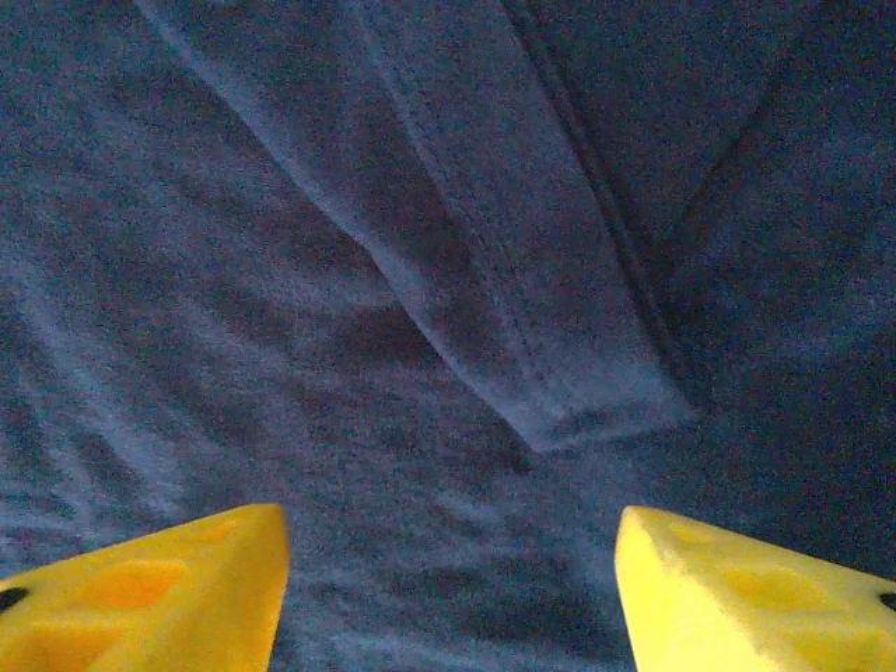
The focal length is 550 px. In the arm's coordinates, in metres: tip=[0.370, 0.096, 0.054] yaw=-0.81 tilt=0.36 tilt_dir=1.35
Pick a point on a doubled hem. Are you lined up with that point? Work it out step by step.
Doubled hem: pixel (539, 336)
Where the gripper would land: (478, 468)
Offset right in the image ~ 0.012 m
Offset up in the image ~ 0.031 m
Image right, in the arm's axes = (cos(yaw), sin(yaw)) = (cos(-0.81), sin(-0.81)) = (0.689, -0.724)
Image up, in the arm's axes = (-sin(yaw), cos(yaw)) = (0.724, 0.689)
Move = offset right * image right + offset up * image up = 0.012 * (0.689, -0.724) + 0.031 * (0.724, 0.689) = (0.031, 0.013) m
Goal = tip + move = (0.370, 0.096) + (0.031, 0.013) = (0.401, 0.109) m
Distance to move = sqrt(0.031**2 + 0.013**2) = 0.034 m
Lined up (within 0.02 m)? 0.034 >= 0.02, so no
